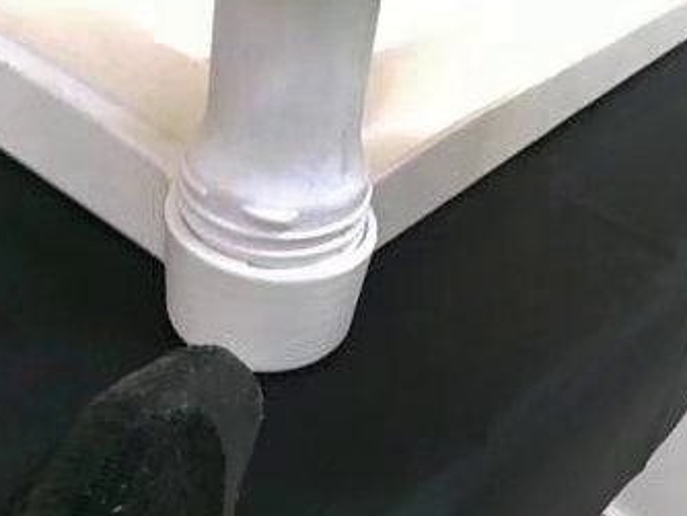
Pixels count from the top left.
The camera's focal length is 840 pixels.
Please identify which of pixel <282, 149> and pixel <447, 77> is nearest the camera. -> pixel <282, 149>
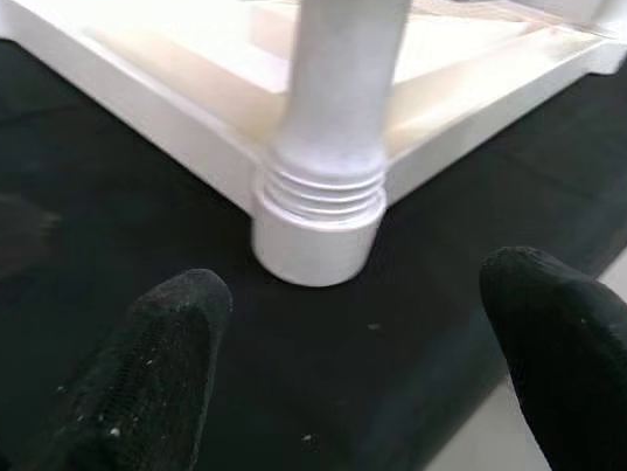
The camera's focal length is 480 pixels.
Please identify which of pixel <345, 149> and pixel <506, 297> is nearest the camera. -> pixel <506, 297>
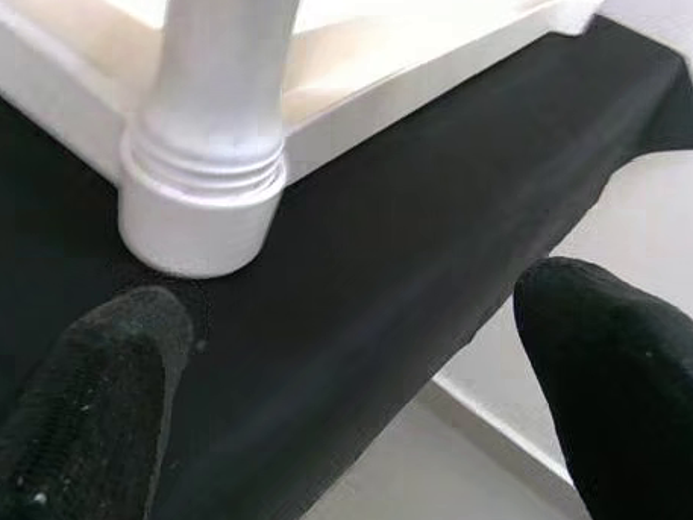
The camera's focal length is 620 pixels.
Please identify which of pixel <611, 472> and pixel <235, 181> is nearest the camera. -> pixel <611, 472>
